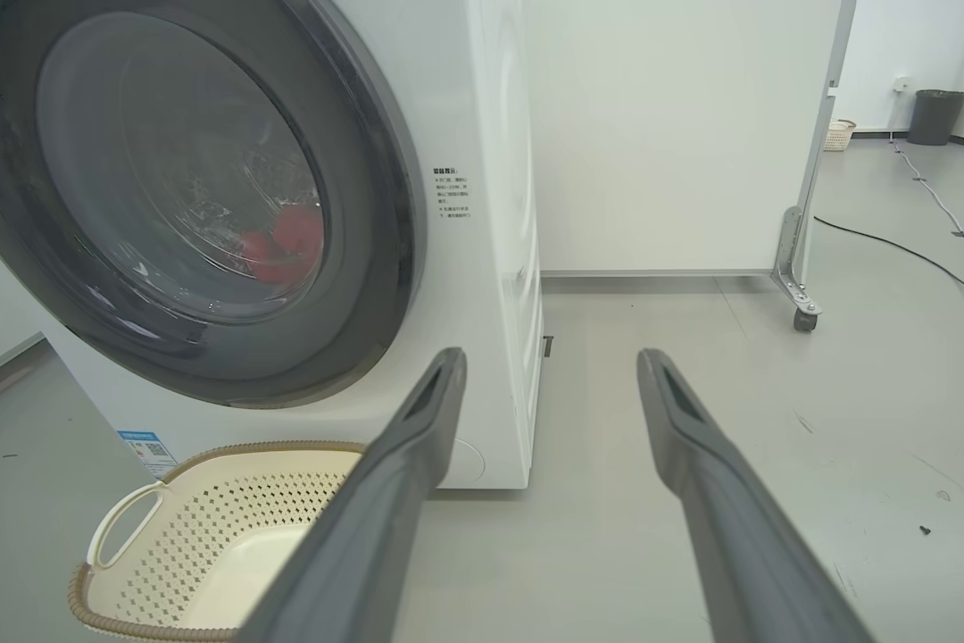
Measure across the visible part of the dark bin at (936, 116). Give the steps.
True size ≈ 22.0 cm
Opposite edges: (913, 112), (956, 121)
Apparent size = √((956 - 913)² + (121 - 112)²) = 44 px
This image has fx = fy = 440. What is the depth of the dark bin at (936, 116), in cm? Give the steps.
Distance from the camera = focal length · true size / apparent size = 440 · 22.0 / 44 = 220.0 cm
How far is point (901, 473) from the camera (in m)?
0.64
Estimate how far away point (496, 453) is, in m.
0.58
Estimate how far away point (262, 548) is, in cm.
59.6
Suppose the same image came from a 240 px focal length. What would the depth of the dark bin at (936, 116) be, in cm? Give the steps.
Distance from the camera = focal length · true size / apparent size = 240 · 22.0 / 44 = 120.0 cm
